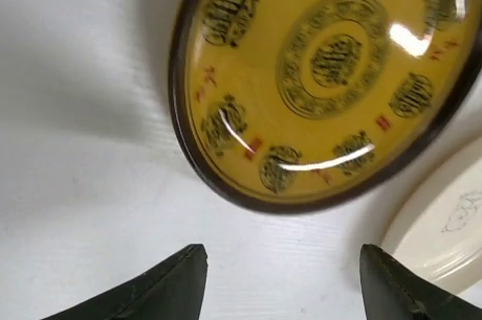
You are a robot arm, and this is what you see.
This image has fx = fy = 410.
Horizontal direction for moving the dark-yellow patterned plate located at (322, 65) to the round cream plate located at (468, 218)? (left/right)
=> right
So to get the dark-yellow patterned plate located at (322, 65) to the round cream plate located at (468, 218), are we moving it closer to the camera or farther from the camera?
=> farther
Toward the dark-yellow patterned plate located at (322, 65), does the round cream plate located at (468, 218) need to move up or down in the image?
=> up
